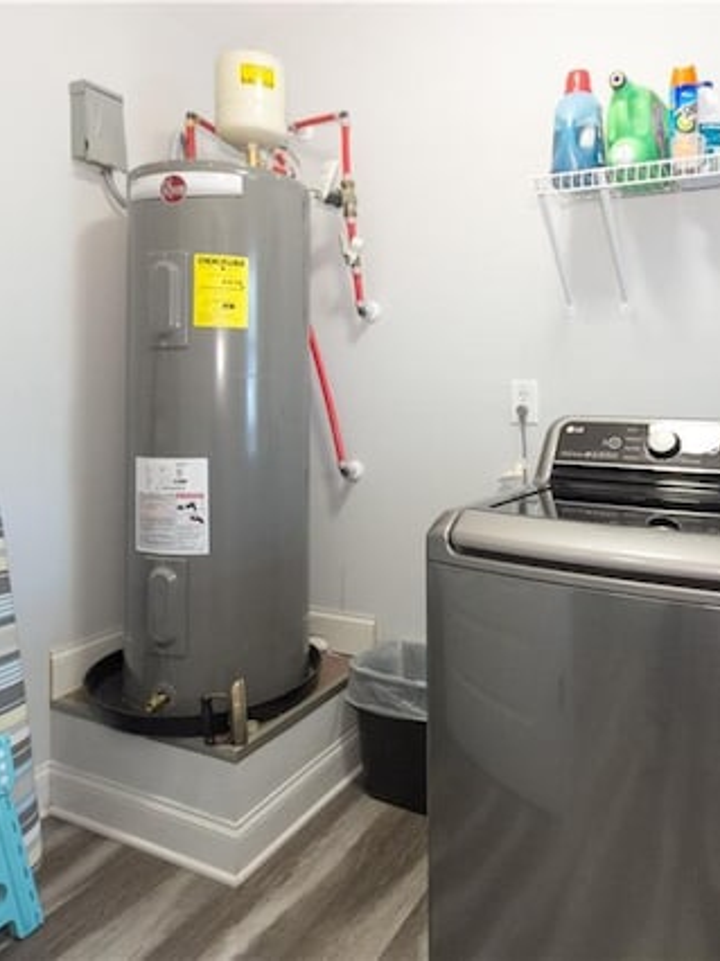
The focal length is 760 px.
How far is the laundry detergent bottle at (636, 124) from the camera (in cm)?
165.5
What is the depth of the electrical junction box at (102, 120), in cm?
199.3
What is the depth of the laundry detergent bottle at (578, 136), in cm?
171.9
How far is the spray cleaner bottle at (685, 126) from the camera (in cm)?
160.5
